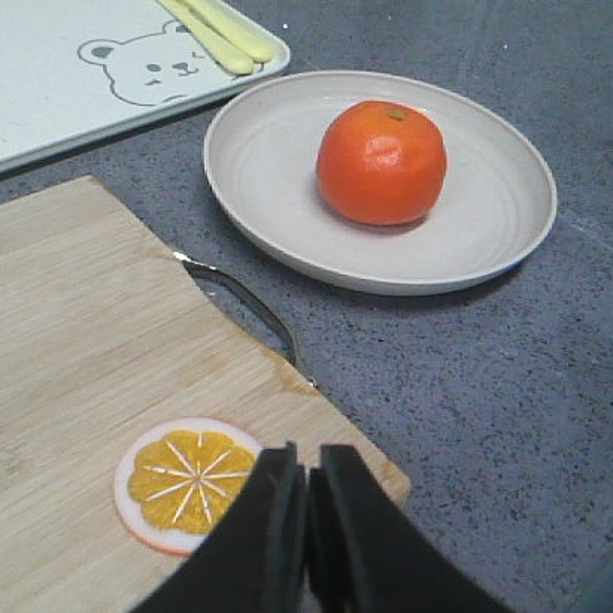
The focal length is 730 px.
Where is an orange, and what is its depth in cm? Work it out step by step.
Position in the image: (381, 163)
Endpoints: (321, 143), (441, 184)
Apparent span = sqrt((441 - 321)^2 + (184 - 143)^2) = 127 px
Real span ≈ 6.8 cm
Distance = focal length * real span / apparent span = 730 * 6.8 / 127 = 39.1 cm
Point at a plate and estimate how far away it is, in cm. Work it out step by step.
Position in the image: (492, 215)
Endpoints: (202, 148), (553, 218)
Apparent span = sqrt((553 - 202)^2 + (218 - 148)^2) = 358 px
Real span ≈ 19.6 cm
Distance = focal length * real span / apparent span = 730 * 19.6 / 358 = 40.0 cm
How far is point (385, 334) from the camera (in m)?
0.361
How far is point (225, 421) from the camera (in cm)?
29.1
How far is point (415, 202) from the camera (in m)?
0.391
